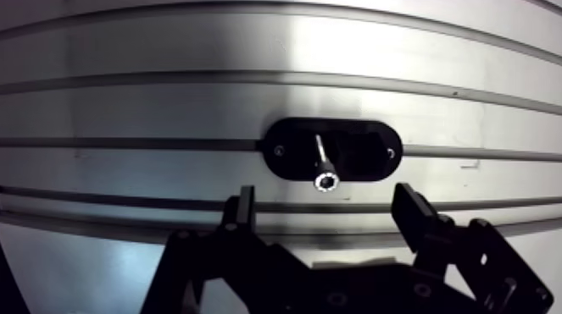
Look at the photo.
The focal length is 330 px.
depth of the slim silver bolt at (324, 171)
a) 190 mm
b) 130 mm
a
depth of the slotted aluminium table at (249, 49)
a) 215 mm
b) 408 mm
a
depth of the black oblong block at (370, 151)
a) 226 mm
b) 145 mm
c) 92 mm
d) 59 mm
a
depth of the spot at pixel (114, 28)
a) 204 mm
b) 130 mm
a
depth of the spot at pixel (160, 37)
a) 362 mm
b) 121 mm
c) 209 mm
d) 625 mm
c
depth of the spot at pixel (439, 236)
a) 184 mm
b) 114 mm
b
